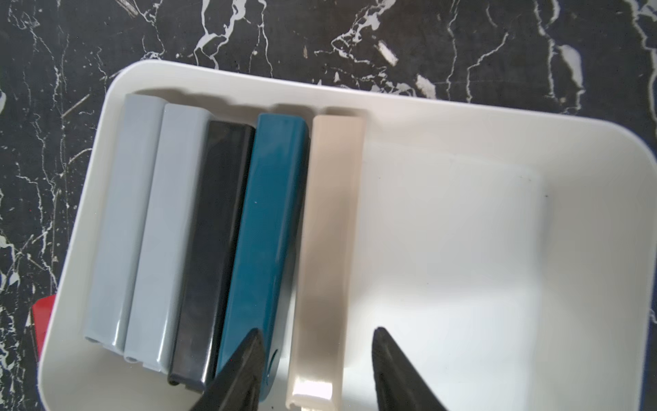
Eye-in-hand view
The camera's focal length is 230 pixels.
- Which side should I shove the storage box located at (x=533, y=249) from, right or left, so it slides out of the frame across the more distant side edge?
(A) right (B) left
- (A)
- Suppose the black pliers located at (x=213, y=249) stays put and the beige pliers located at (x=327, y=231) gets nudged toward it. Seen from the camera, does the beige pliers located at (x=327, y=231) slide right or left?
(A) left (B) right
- (A)
